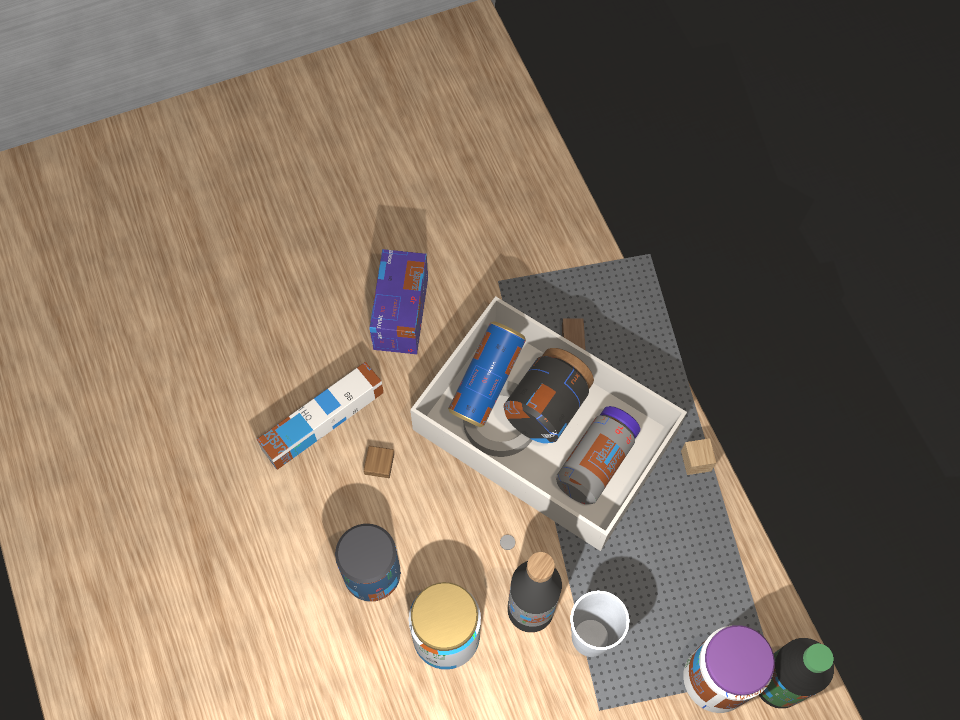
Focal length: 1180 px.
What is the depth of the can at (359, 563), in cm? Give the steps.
Actual span ~ 7.2 cm
Opposite edges: (339, 569), (397, 555)
Span in pixels = sqrt((397 - 339)**2 + (569 - 555)**2) = 60 px
Depth = focal length * actual span / span in pixels = 1180 * 7.2 / 60 = 141.6 cm
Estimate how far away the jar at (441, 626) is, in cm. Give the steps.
Actual span ~ 8.1 cm
Opposite edges: (409, 626), (479, 626)
Span in pixels = 479 - 409 = 70 px
Depth = focal length * actual span / span in pixels = 1180 * 8.1 / 70 = 136.5 cm
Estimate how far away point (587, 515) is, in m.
1.55
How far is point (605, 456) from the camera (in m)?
1.52
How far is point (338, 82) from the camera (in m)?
1.83
